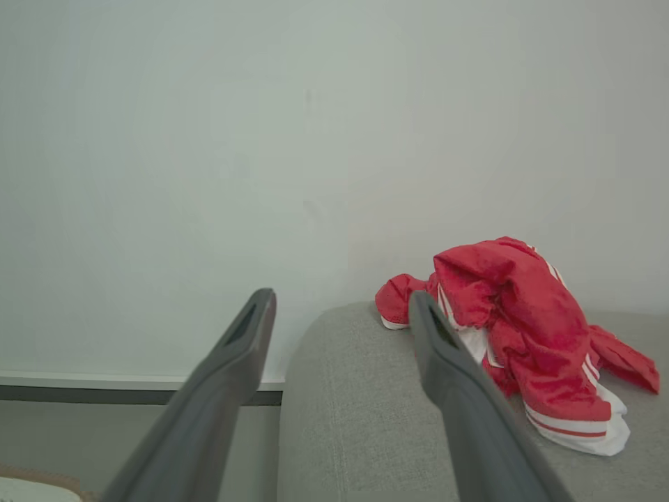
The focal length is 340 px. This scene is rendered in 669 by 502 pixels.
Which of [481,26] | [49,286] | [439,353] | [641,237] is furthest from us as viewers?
[641,237]

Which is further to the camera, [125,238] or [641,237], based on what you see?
[641,237]

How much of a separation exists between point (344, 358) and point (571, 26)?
576 millimetres

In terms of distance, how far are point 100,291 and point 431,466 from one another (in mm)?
583

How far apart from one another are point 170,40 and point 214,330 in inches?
17.82

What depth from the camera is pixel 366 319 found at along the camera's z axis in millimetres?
435

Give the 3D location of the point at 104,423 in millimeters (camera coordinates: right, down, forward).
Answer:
(-432, 322, 613)

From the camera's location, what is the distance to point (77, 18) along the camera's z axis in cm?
43.9

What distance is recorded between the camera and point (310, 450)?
0.301 metres

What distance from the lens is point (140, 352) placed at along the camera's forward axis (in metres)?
0.628

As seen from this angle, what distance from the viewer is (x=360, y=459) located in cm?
26.1

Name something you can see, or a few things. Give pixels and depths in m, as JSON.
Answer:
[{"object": "clothing", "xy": [521, 327], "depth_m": 0.295}]

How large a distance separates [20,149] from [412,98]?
1.849 feet

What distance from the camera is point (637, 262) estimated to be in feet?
2.214

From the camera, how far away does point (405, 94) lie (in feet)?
1.680

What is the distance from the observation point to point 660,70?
52.5 centimetres

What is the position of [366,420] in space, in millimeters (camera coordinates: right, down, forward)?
(29, 152, 292)

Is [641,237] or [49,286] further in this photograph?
[641,237]
